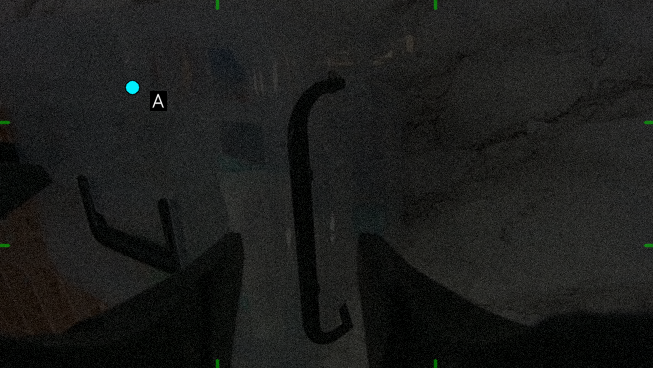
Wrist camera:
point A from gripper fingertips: 0.102 meters.
